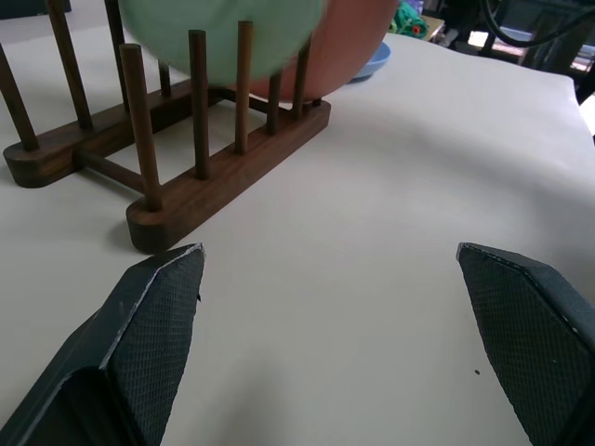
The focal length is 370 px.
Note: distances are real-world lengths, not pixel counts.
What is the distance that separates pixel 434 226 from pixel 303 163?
0.107 metres

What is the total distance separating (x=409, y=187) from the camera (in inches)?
10.81

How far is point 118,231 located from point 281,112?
165 mm

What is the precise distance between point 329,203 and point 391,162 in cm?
8.6

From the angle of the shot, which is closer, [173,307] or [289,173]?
[173,307]

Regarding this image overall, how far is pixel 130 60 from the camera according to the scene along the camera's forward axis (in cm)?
14.7

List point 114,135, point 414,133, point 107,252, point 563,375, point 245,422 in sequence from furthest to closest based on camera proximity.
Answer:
point 414,133, point 114,135, point 107,252, point 245,422, point 563,375

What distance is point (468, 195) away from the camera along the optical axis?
0.276m

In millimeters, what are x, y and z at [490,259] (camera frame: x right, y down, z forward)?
(45, 8, 86)

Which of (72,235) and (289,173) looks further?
(289,173)

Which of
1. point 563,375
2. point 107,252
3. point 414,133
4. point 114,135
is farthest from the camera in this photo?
point 414,133

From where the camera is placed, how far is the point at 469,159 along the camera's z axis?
32.3cm

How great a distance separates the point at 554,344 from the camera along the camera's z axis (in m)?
0.064

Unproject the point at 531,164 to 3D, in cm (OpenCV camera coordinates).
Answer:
(21.4, -5.4, 33.2)

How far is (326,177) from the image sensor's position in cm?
27.2

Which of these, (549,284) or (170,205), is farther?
(170,205)

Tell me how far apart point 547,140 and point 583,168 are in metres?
0.054

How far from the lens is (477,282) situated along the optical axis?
0.093 meters

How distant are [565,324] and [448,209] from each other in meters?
0.207

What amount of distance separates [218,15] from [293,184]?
114 millimetres

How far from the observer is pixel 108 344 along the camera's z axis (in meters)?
0.057

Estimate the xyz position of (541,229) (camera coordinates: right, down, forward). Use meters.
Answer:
(0.171, 0.004, 0.255)

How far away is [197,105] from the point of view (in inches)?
7.52
